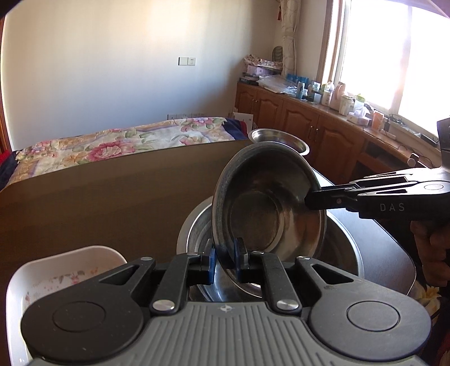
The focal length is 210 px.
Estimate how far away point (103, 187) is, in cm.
29.6
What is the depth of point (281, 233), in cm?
19.8
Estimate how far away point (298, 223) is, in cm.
19.8
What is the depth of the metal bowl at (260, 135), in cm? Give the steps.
Physical size ~ 13.0 cm
Edges: (249, 132), (309, 147)
Size in pixels = sqrt((309 - 249)**2 + (147 - 132)**2) = 62 px
Depth = focal length * physical size / size in pixels = 210 * 13.0 / 62 = 44.0 cm
